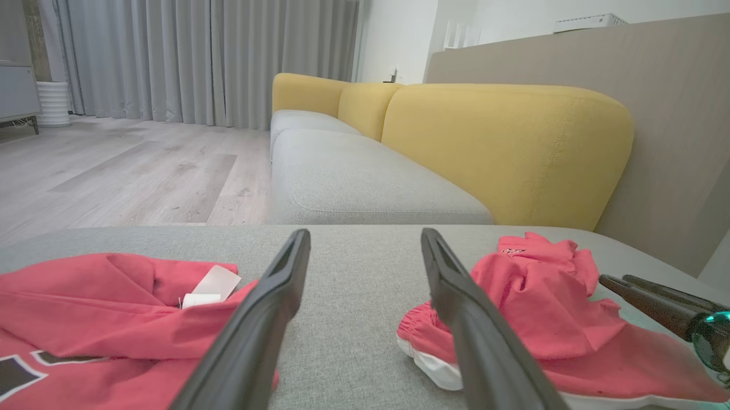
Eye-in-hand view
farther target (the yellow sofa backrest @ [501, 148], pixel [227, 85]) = pixel [227, 85]
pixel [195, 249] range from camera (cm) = 32.3
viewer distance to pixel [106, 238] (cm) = 32.6
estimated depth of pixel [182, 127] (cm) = 287.5
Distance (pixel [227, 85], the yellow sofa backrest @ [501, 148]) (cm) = 332.1
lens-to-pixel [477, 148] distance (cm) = 89.3
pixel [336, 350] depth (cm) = 21.7
